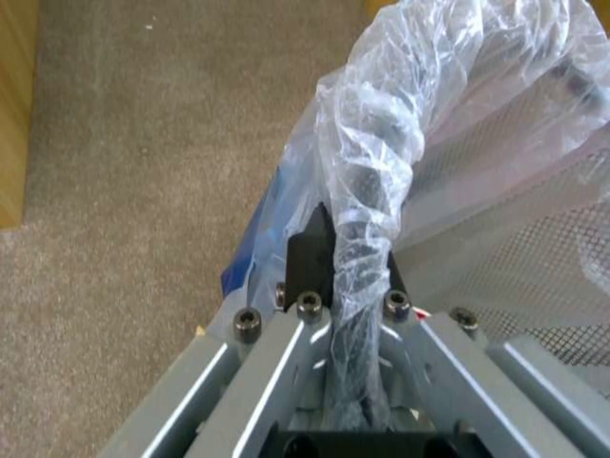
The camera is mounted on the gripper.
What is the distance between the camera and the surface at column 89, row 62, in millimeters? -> 512 mm.
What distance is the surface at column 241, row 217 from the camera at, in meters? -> 0.464 m.
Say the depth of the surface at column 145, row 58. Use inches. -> 21.4 in.
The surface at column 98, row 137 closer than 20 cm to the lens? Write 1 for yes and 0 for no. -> 0
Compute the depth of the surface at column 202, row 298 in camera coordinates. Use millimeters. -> 407 mm.
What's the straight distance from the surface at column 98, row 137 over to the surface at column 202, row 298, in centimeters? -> 25.3 cm.
